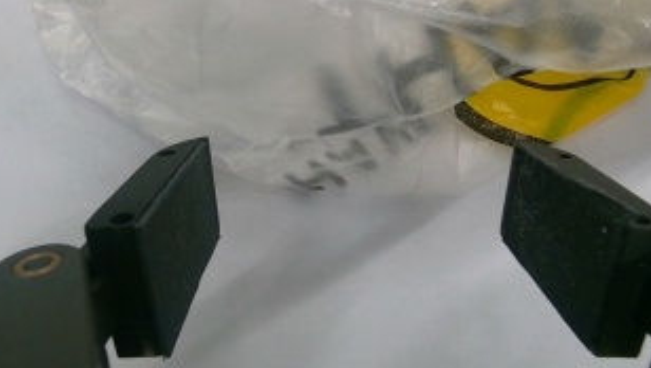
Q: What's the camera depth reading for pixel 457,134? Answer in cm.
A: Around 16.2 centimeters
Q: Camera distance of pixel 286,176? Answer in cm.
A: Around 14.6 centimeters
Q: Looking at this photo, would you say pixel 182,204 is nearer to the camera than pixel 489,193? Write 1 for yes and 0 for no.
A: 1
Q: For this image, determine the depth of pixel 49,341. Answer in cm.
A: Around 5.6 centimeters
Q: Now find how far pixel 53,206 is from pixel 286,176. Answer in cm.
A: Around 7.0 centimeters
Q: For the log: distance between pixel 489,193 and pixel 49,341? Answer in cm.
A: Around 13.1 centimeters
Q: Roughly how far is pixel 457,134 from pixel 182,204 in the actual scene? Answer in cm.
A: Around 10.7 centimeters
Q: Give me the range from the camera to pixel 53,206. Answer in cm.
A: Around 13.7 centimeters
